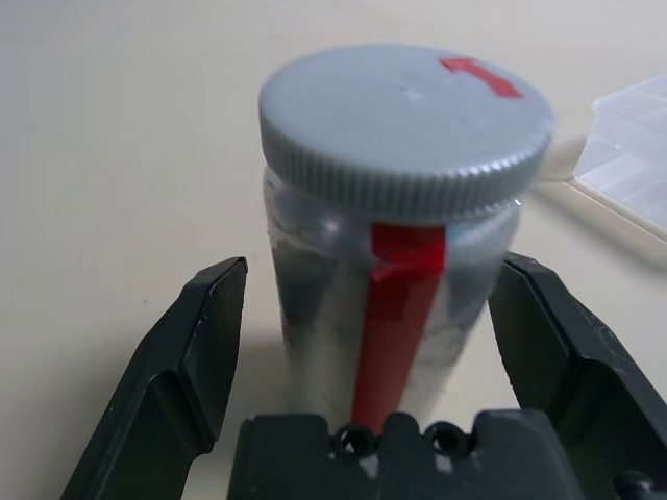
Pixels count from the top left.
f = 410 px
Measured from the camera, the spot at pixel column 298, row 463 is 6 cm away.
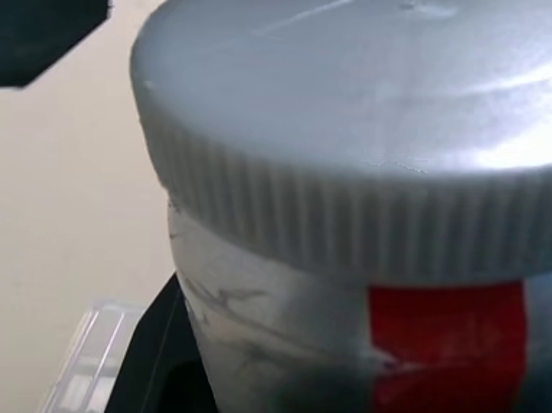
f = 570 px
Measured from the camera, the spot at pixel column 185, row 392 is 9 cm away.
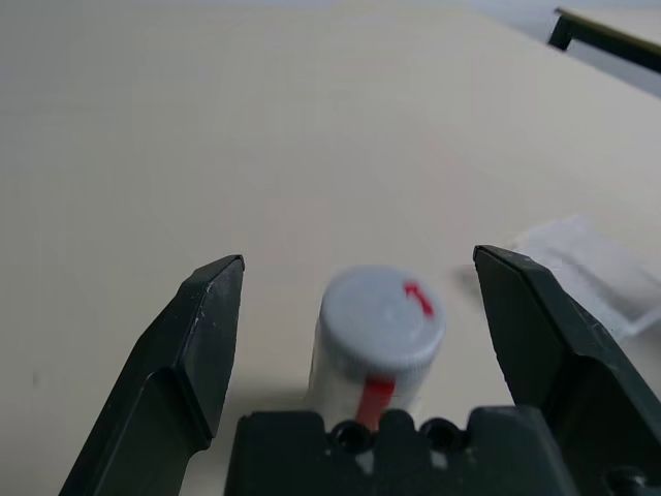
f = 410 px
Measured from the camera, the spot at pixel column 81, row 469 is 6 cm away.
